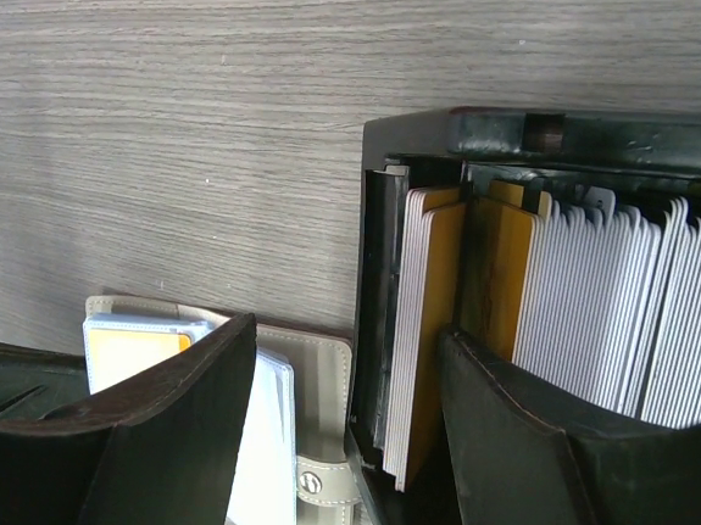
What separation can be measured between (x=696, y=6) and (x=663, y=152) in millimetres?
90

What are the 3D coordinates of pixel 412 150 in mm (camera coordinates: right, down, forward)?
(14, -26, 111)

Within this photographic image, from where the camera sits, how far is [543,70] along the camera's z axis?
15.3cm

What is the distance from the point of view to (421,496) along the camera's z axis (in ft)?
0.453

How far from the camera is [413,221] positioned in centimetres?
12.2

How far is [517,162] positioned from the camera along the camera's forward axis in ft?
0.293

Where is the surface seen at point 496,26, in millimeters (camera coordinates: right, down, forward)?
(48, -77, 156)

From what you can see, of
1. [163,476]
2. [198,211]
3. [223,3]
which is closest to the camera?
[163,476]

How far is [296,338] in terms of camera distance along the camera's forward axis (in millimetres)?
210

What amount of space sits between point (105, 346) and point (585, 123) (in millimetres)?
230

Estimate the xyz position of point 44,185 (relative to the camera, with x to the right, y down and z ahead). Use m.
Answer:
(-0.171, -0.043, 0.266)

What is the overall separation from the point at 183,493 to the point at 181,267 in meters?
0.162

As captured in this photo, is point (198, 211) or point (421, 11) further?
point (198, 211)

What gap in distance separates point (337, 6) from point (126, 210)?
14.4 centimetres

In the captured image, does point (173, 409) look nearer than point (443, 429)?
Yes

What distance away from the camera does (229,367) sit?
11.7cm

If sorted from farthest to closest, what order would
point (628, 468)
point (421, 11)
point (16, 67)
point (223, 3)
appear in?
point (16, 67) > point (223, 3) > point (421, 11) > point (628, 468)

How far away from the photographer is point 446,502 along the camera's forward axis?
0.137 m

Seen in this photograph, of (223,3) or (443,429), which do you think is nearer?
(443,429)

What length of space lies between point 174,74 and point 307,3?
72 millimetres

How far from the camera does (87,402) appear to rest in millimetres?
81

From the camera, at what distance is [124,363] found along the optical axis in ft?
0.767

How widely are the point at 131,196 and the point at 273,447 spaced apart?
0.142 meters
